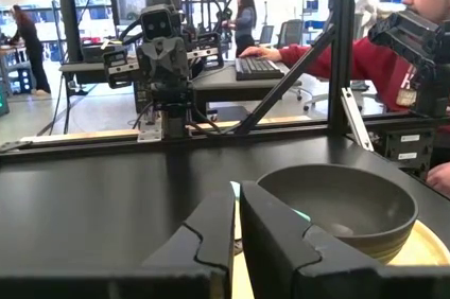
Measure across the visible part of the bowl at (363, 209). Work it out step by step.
Physical span ~ 14.3 cm
Opposite edges: (288, 167), (409, 235)
Apparent span = sqrt((409 - 288)**2 + (235 - 167)**2) = 139 px
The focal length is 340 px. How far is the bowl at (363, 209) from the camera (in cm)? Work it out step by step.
Distance from the camera = focal length * physical span / apparent span = 340 * 14.3 / 139 = 35.0 cm
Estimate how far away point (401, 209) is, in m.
0.330
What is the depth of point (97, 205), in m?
0.511
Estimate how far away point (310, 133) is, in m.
0.757
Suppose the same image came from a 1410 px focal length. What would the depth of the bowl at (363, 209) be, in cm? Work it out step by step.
Distance from the camera = focal length * physical span / apparent span = 1410 * 14.3 / 139 = 145.1 cm
